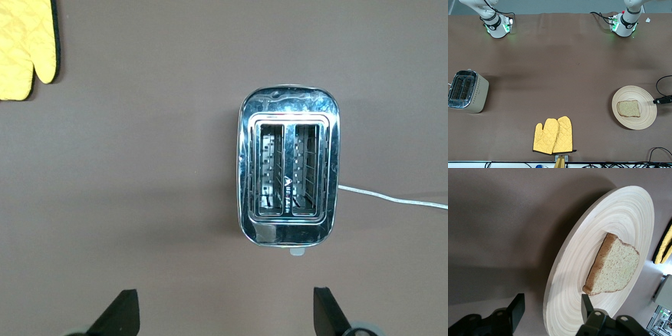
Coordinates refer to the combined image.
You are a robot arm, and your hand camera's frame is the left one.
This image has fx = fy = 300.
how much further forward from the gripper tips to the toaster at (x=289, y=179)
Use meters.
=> The approach depth from the fingertips to the toaster at (x=289, y=179) is about 0.302 m.
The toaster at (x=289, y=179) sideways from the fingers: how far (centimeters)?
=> Relative to the jaws, the side-to-side position of the toaster at (x=289, y=179) is 8.1 cm to the right.
